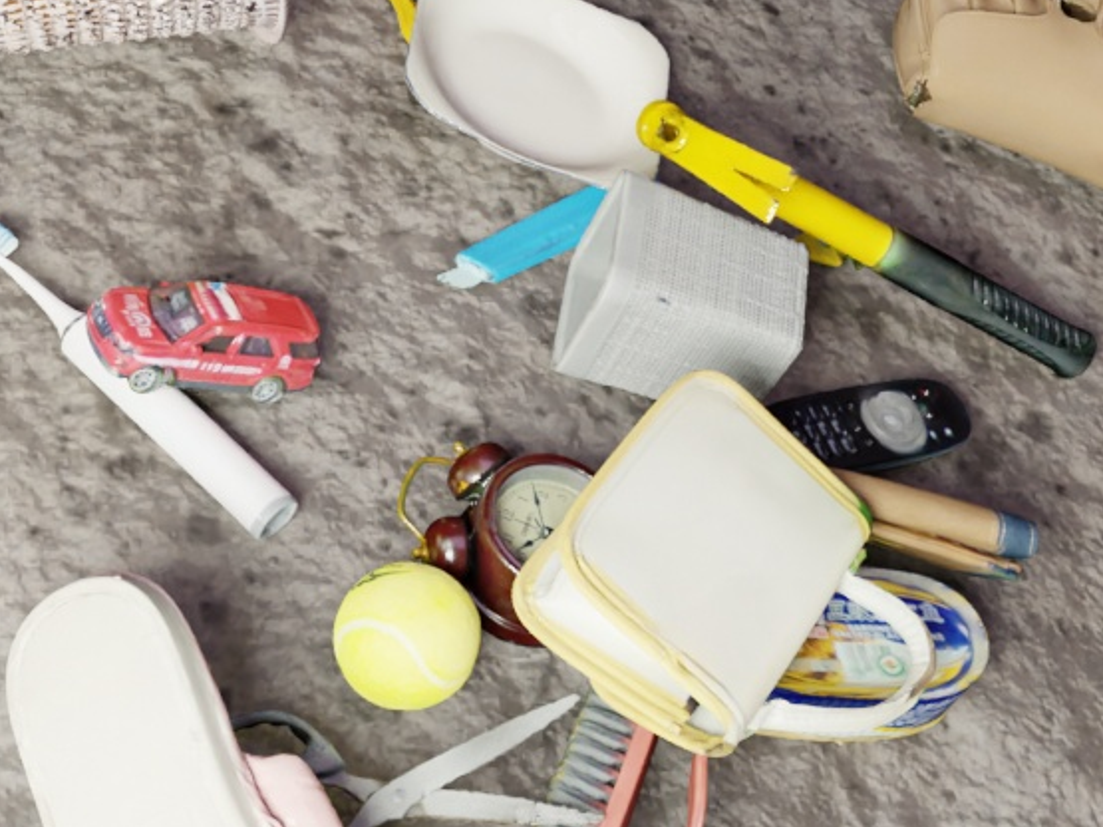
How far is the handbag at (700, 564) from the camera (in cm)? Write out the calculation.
Edge pixels: (600, 465), (889, 735)
True span parallel to the image plane ≈ 18.0 cm
Span in pixels = √((889 − 600)² + (735 − 465)²) = 396 px
Focal length ≈ 1820 px
Depth = focal length × true span / span in pixels = 1820 × 18.0 / 396 = 82.7 cm
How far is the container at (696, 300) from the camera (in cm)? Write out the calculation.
Edge pixels: (563, 290), (808, 289)
True span parallel to the image plane ≈ 13.2 cm
Span in pixels = √((808 − 563)² + (290 − 289)²) = 245 px
Depth = focal length × true span / span in pixels = 1820 × 13.2 / 245 = 98.1 cm
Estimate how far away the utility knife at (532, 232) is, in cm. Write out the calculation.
Edge pixels: (437, 278), (607, 193)
True span parallel to the image plane ≈ 10.8 cm
Span in pixels = √((607 − 437)² + (278 − 193)²) = 190 px
Depth = focal length × true span / span in pixels = 1820 × 10.8 / 190 = 103.5 cm
